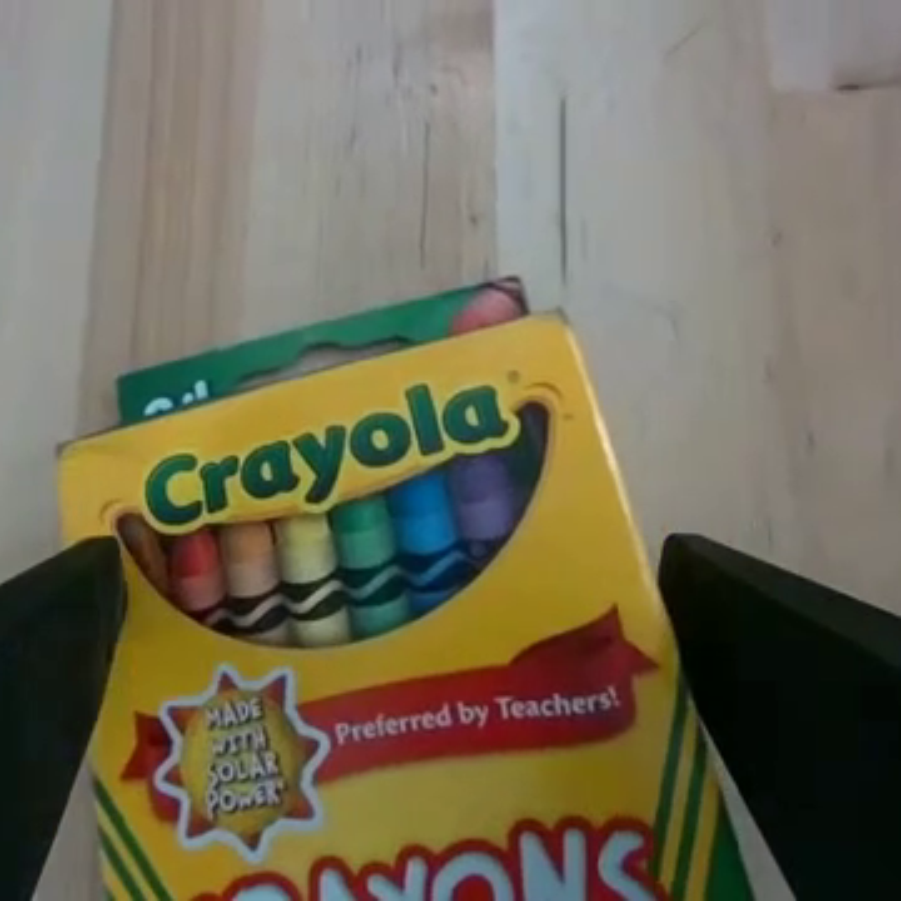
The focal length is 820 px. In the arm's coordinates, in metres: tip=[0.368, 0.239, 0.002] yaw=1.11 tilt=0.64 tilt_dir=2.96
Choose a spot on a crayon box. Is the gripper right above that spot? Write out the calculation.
Crayon box: at (376, 654)
Spot straight below the gripper: (413, 585)
Error right in the picture ≈ -0.004 m
Error up in the picture ≈ -0.008 m
Picture right, in the arm's axes = (cos(yaw), sin(yaw)) = (cos(1.11), sin(1.11)) = (0.445, 0.896)
Picture up, in the arm's axes = (-sin(yaw), cos(yaw)) = (-0.896, 0.445)
Move = error right × picture right + error up × picture up = -0.004 × (0.445, 0.896) + (-0.008) × (-0.896, 0.445) = (0.005, -0.007) m
Goal = tip + move = (0.368, 0.239) + (0.005, -0.007) = (0.373, 0.232) m
Length of the move = √(0.005² + (-0.007)²) = 0.009 m
Lined up (within 0.02 m)? 0.009 < 0.02, so yes
